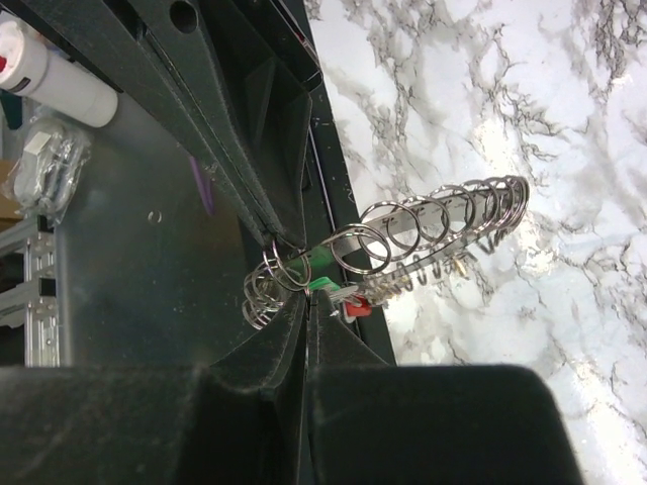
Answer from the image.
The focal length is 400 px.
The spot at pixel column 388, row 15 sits 510 mm from the camera.
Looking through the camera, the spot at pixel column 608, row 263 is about 371 mm away.
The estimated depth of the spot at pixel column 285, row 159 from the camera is 157 mm.
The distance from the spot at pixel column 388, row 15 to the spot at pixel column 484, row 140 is 219 mm.
